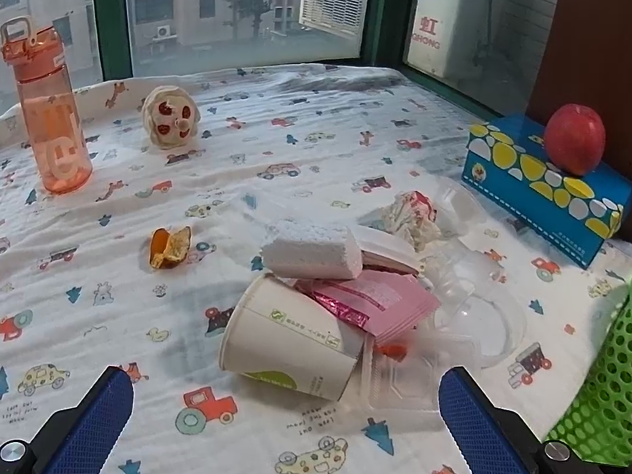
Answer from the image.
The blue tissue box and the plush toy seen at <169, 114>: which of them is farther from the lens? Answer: plush toy
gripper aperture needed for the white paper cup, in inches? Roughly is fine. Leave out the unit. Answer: 3
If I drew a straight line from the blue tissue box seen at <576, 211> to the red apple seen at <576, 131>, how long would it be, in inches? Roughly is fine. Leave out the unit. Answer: 4
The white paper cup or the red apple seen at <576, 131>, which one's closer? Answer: white paper cup
